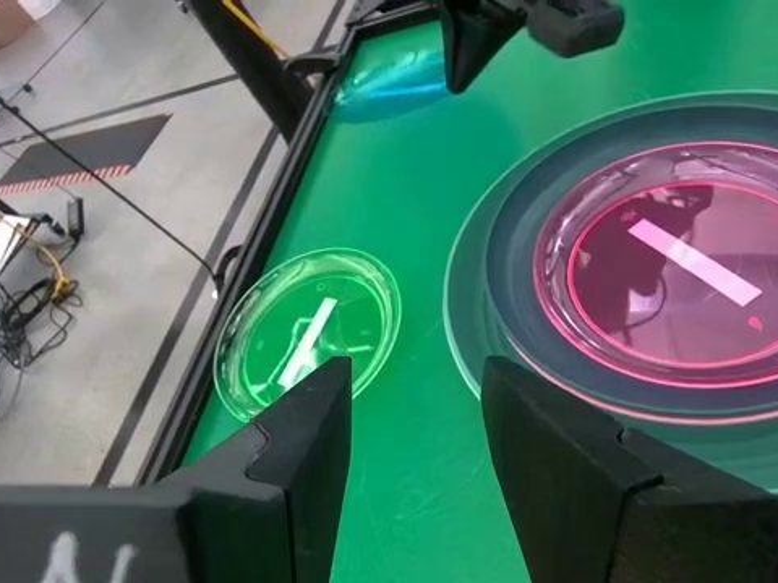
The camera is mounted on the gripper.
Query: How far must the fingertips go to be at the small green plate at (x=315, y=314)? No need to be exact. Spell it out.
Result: three hundred ten millimetres
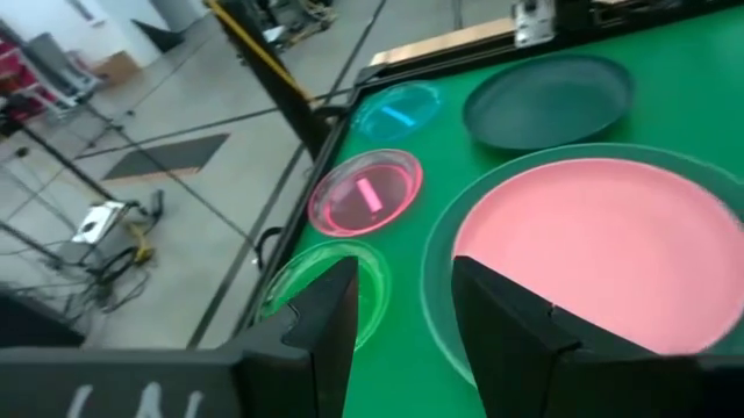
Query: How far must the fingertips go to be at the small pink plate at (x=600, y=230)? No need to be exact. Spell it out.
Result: two hundred sixty-four millimetres
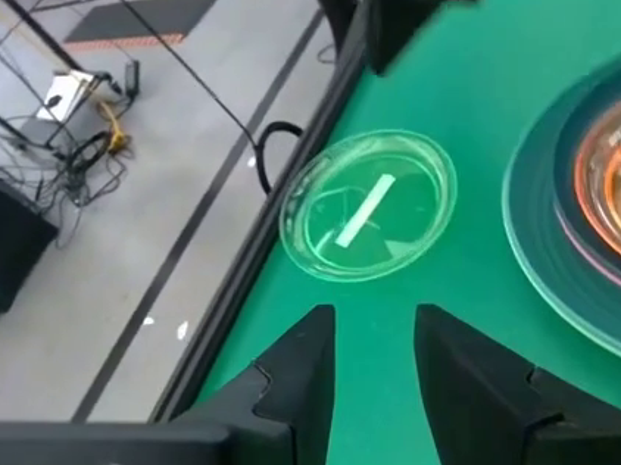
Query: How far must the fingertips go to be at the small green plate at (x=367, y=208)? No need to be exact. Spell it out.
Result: three hundred eight millimetres
